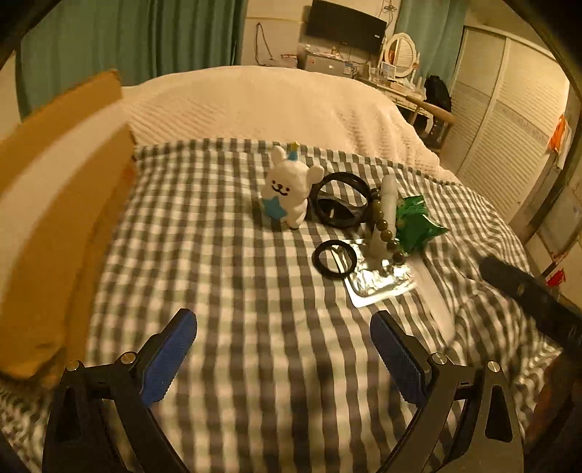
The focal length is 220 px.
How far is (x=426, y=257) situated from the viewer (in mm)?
221

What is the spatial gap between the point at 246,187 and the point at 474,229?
336 millimetres

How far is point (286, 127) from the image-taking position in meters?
0.32

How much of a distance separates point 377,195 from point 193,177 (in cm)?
20.6

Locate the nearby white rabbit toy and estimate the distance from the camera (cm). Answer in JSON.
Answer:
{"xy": [289, 195], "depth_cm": 19.8}

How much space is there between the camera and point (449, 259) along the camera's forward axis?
220mm

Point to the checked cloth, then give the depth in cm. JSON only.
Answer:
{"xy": [236, 291], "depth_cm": 17.2}

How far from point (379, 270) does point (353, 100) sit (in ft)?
1.35

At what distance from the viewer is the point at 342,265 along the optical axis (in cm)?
20.2

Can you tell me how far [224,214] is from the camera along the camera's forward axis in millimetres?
215

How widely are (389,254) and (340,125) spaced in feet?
0.91

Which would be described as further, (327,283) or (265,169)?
(265,169)

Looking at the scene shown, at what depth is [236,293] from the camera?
17.0cm

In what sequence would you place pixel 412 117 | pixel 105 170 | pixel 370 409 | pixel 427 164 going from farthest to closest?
pixel 412 117 → pixel 427 164 → pixel 105 170 → pixel 370 409

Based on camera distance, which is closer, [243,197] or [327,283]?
[327,283]

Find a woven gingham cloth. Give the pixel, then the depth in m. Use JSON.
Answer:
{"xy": [232, 262], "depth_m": 0.186}

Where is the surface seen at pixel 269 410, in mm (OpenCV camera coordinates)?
(-8, 105, 115)

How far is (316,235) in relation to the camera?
8.68 inches

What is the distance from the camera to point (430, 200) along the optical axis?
0.28 meters

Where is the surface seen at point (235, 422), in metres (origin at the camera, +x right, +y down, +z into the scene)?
(-0.030, 0.111, 0.108)
